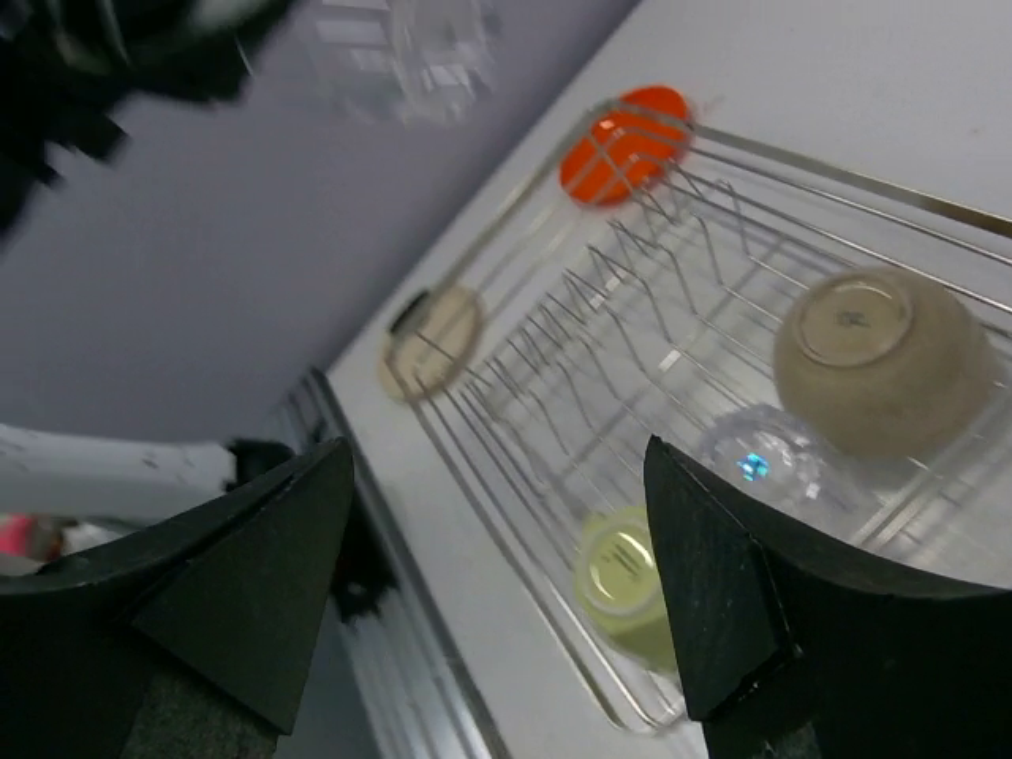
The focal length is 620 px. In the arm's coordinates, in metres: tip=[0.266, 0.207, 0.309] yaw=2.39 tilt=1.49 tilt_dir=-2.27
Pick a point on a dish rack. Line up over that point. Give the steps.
Dish rack: pixel (644, 340)
Going straight down, the gripper lands at: (816, 655)
Gap right in the picture ≈ -0.076 m
Gap up in the picture ≈ 0.259 m
Picture right, in the arm's axes = (cos(yaw), sin(yaw)) = (cos(2.39), sin(2.39)) = (-0.731, 0.683)
Picture up, in the arm's axes = (-sin(yaw), cos(yaw)) = (-0.683, -0.731)
Move = gap right * picture right + gap up * picture up = -0.076 * (-0.731, 0.683) + 0.259 * (-0.683, -0.731) = (-0.121, -0.241) m
New position = tip + move = (0.266, 0.207) + (-0.121, -0.241) = (0.145, -0.034) m
Length of the move = sqrt((-0.121)^2 + (-0.241)^2) = 0.270 m
Lined up already (within 0.02 m)? 0.270 >= 0.02, so no
